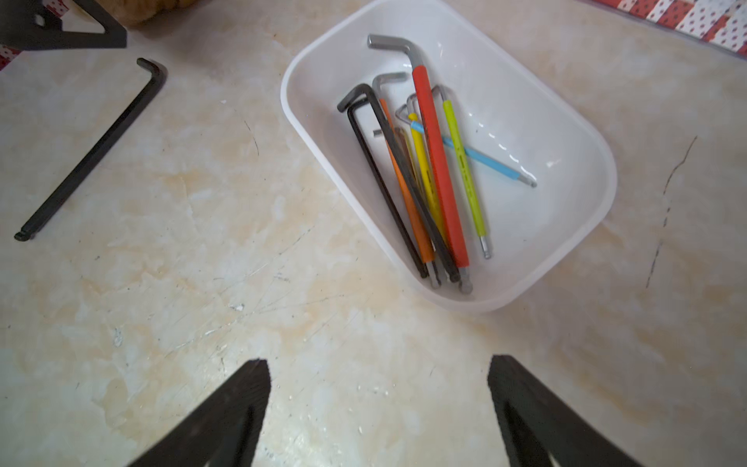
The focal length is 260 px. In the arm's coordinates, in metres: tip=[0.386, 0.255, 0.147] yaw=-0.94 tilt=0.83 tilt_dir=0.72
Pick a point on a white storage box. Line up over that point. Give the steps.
White storage box: at (558, 210)
Where the gripper would land: (388, 355)
Gap right in the image ≈ 0.145 m
Gap up in the image ≈ 0.109 m
Image right, in the arm's axes = (cos(yaw), sin(yaw)) = (cos(-0.94), sin(-0.94)) = (0.590, -0.808)
Image up, in the arm's axes = (-sin(yaw), cos(yaw)) = (0.808, 0.590)
Move = gap right * image right + gap up * image up = 0.145 * (0.590, -0.808) + 0.109 * (0.808, 0.590) = (0.174, -0.053) m
Target = tip + move = (0.386, 0.255) + (0.174, -0.053) = (0.560, 0.202) m
Length of the move = sqrt(0.174^2 + (-0.053)^2) = 0.182 m
Lined up to begin with (within 0.02 m)? 0.182 >= 0.02, so no
